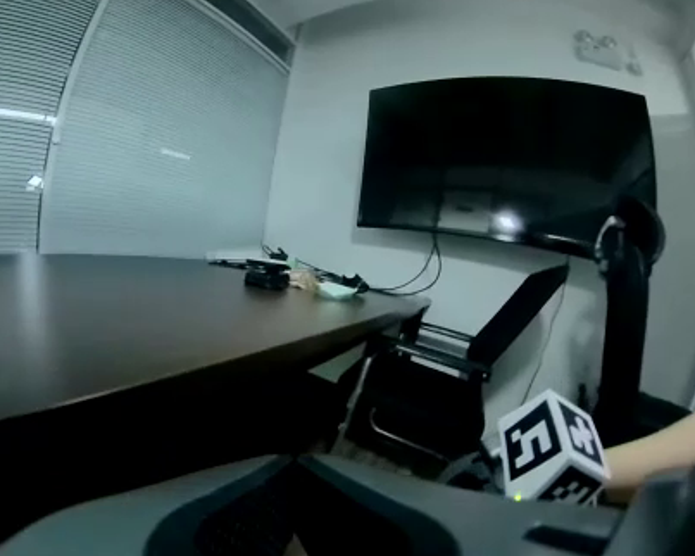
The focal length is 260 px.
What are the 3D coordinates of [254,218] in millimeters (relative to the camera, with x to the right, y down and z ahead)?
(-602, -411, 1666)

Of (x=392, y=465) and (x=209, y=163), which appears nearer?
(x=392, y=465)

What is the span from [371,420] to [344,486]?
1.408 m

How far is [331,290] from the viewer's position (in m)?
0.564

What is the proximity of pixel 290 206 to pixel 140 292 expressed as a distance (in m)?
1.462

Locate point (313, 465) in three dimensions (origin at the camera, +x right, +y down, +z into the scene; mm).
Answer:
(-11, 74, 86)

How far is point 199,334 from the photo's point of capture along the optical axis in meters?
0.196

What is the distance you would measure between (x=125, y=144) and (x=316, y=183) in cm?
105.2

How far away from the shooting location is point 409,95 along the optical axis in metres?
1.193

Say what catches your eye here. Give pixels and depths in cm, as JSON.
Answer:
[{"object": "chair", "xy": [442, 382], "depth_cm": 99.8}, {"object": "wall screen", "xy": [506, 161], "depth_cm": 100.6}]

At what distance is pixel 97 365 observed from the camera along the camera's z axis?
101 mm

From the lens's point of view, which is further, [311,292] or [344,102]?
[344,102]

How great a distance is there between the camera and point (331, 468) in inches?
3.29

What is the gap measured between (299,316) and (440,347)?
1051 millimetres

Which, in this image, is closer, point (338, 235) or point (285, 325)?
point (285, 325)

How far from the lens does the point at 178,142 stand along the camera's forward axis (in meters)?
1.104

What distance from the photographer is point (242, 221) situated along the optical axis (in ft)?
5.154

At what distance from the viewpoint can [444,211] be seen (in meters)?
1.118
